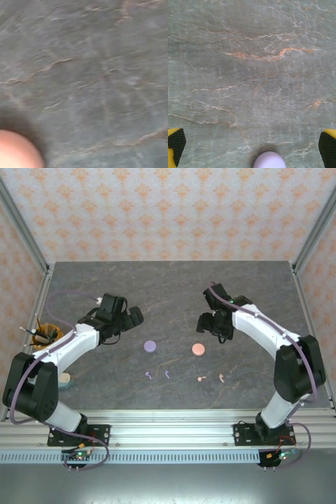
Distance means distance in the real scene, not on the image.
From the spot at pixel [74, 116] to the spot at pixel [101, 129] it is 0.016m.
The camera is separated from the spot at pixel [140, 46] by 0.173m.
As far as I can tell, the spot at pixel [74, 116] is 0.182m from the camera.
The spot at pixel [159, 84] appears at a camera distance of 0.177m.
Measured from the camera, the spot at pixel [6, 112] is 0.182m away.
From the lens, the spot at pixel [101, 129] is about 0.183m away.
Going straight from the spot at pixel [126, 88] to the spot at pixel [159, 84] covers 0.017m.
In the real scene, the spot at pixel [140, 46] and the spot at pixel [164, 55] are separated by 0.013m, point to point.
